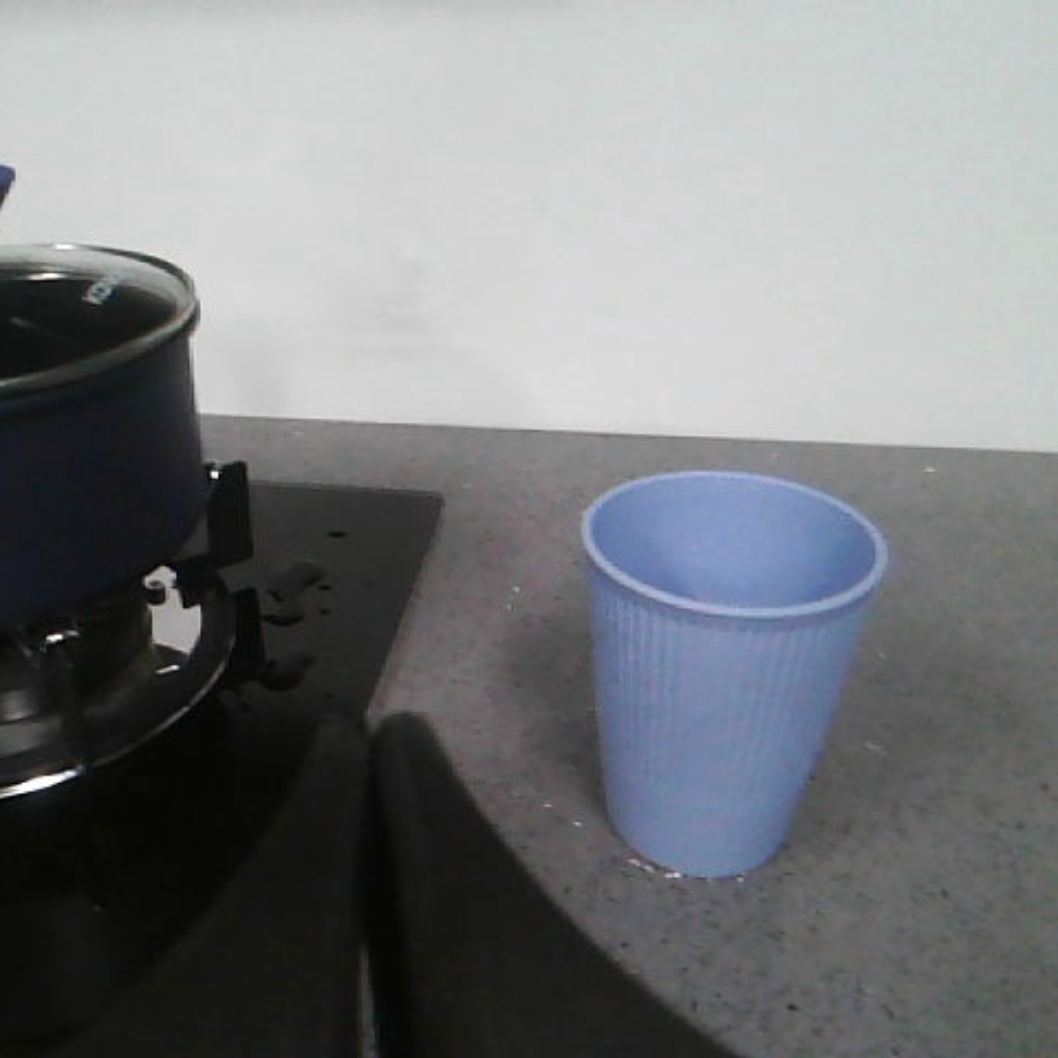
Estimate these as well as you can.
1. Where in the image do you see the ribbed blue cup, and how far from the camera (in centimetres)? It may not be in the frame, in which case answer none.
column 728, row 664, 27.6 cm
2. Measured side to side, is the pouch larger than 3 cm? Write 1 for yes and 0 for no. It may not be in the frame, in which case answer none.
none
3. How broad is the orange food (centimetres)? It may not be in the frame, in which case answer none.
none
